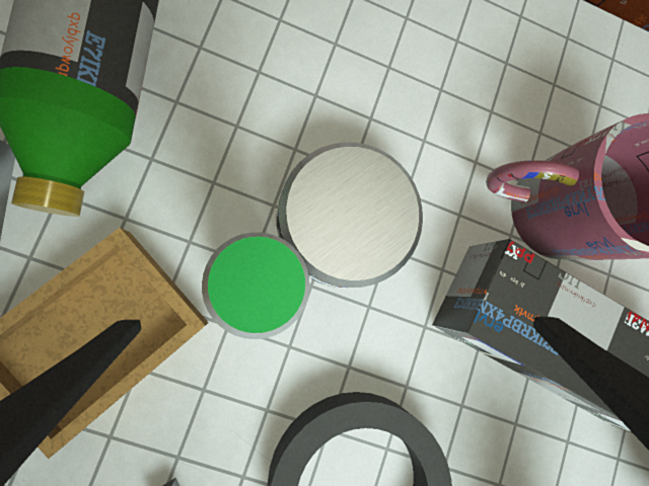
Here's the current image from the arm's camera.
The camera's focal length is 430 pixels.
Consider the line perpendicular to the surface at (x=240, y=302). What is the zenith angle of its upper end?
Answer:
0°.
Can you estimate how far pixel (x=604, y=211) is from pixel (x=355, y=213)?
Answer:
0.128 m.
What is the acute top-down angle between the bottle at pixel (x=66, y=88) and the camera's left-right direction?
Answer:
82°.
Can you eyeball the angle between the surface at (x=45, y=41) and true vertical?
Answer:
88°.
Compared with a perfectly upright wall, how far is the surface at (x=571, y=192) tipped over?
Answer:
1°.
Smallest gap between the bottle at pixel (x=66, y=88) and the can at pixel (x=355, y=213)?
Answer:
0.086 m.
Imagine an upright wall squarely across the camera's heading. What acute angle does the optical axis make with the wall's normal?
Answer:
79°.
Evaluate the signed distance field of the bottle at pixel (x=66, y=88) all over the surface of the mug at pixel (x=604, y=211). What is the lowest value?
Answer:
0.204 m.
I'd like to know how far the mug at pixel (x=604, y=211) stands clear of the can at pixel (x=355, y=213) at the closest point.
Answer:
0.043 m.
